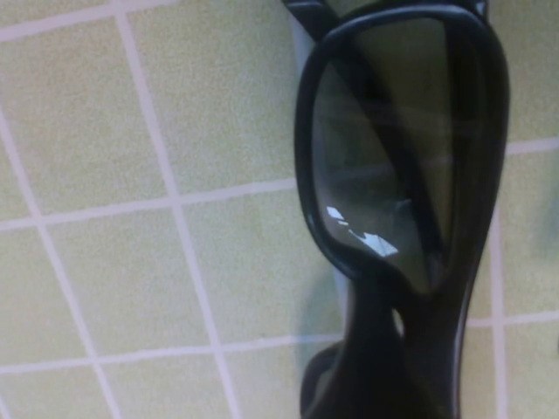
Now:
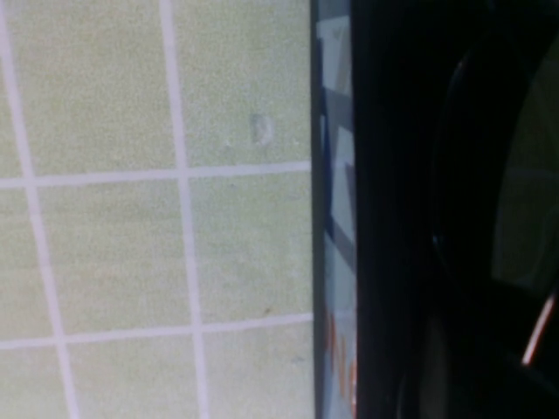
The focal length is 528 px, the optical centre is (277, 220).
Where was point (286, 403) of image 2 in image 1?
out of view
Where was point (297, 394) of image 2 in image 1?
out of view
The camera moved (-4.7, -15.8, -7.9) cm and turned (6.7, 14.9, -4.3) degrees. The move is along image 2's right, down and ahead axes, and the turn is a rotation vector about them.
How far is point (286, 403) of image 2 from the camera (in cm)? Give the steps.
In image 1: out of view, so can't triangulate
Depth by eye ≈ 16.9 cm
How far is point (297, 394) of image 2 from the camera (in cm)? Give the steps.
In image 1: out of view, so can't triangulate
Depth by eye ≈ 16.8 cm
